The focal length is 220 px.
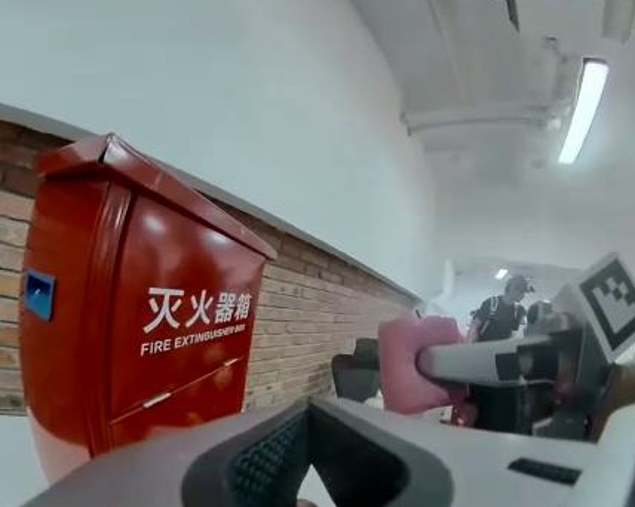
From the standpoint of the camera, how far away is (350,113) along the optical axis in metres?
1.119

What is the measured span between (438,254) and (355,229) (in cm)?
232.8

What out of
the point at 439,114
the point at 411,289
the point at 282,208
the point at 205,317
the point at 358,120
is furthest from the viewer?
the point at 411,289

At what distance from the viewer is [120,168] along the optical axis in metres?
0.121

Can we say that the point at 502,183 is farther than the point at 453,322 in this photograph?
Yes

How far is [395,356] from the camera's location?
16.9cm

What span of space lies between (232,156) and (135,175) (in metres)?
0.525

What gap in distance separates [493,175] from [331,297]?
2966 millimetres

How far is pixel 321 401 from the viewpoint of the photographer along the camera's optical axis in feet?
0.303

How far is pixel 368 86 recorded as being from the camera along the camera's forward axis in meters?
1.296

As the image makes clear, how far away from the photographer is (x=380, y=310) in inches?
76.18

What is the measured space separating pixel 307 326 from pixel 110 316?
3.435 feet

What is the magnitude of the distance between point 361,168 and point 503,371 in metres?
1.225

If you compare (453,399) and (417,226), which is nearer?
(453,399)

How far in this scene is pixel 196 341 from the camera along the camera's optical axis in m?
0.239

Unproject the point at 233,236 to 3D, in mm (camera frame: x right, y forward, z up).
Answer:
(-112, 290, 25)

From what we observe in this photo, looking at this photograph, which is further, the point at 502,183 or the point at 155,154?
the point at 502,183

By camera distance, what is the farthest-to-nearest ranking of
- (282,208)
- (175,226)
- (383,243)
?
(383,243), (282,208), (175,226)

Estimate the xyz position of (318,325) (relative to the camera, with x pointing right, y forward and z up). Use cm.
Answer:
(0.6, 118.5, -39.6)

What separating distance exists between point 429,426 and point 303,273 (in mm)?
1010

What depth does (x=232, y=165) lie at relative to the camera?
23.63 inches

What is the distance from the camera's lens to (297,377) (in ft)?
3.475

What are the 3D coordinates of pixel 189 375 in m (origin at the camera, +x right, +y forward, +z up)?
(-0.160, 0.226, -0.148)
